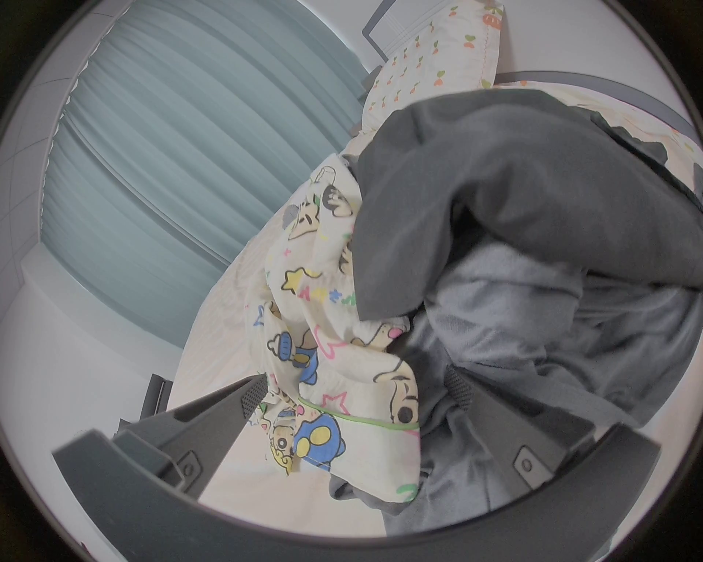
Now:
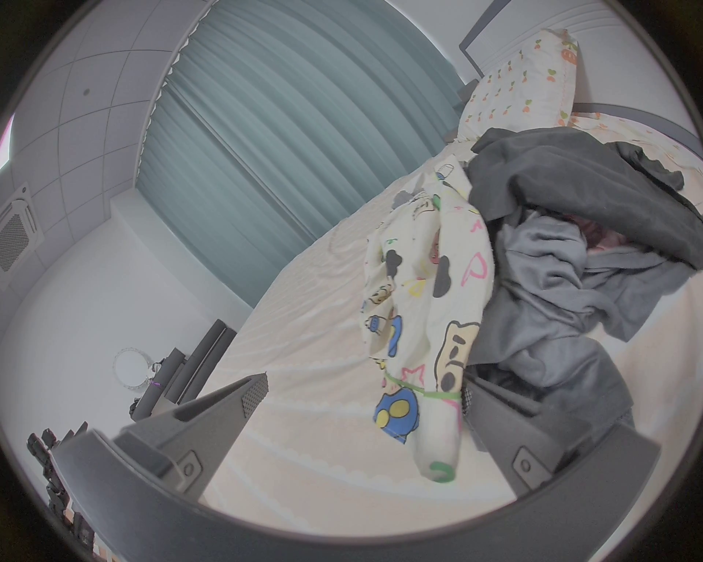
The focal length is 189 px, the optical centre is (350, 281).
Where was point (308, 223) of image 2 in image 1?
[220, 249]
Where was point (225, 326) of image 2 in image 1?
[162, 379]
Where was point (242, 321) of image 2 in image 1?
[175, 367]
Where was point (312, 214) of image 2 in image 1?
[221, 238]
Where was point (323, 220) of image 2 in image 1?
[234, 242]
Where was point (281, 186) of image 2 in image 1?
[182, 212]
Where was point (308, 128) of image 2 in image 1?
[203, 142]
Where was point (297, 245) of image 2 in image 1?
[212, 276]
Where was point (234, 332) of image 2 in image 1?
[171, 382]
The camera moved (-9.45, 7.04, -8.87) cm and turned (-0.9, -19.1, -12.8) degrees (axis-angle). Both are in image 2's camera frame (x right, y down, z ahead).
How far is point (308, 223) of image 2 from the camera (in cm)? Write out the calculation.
Match in image 1: (220, 249)
Lens distortion: too large to triangulate
Depth by eye: about 163.0 cm
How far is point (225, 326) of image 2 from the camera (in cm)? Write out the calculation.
Match in image 1: (162, 379)
Lens distortion: too large to triangulate
Depth by eye: about 224.0 cm
